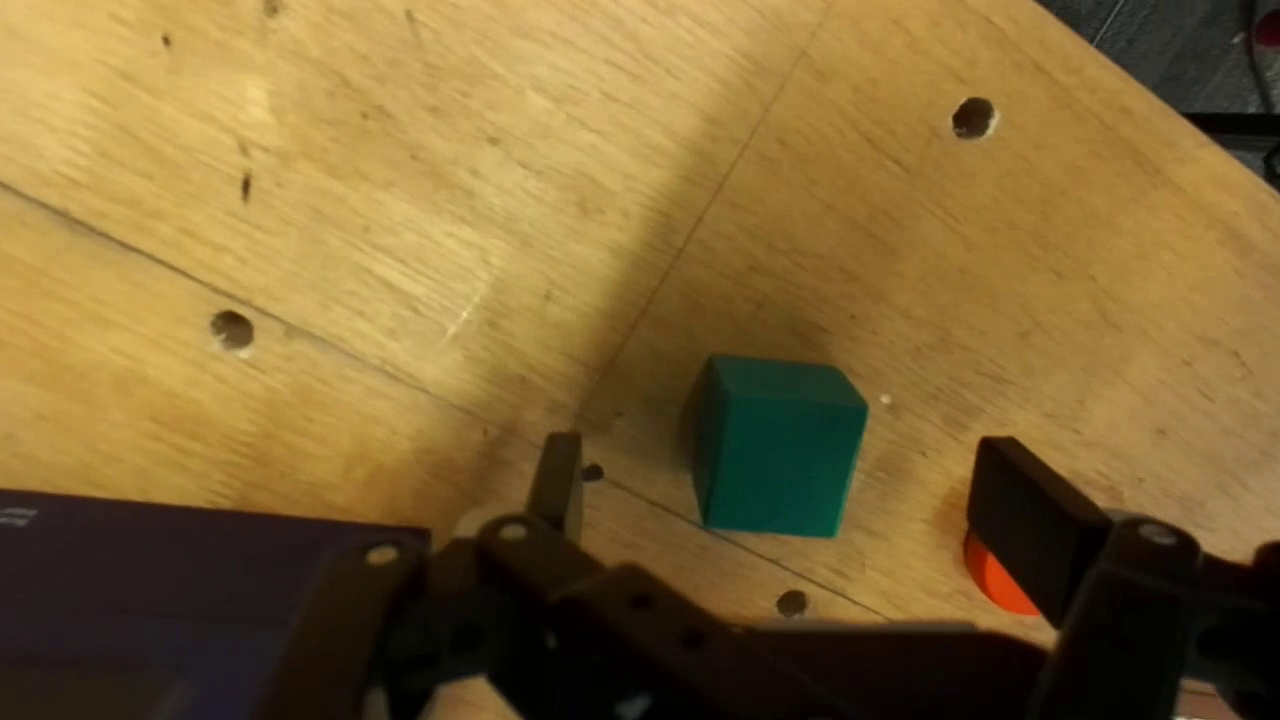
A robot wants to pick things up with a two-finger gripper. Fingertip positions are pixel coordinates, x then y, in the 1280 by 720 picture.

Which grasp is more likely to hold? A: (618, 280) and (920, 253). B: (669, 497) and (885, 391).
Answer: B

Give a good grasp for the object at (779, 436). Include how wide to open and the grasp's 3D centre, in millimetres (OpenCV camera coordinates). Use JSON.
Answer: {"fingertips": [[652, 419], [874, 442]], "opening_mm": 55, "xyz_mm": [29, 16, 177]}

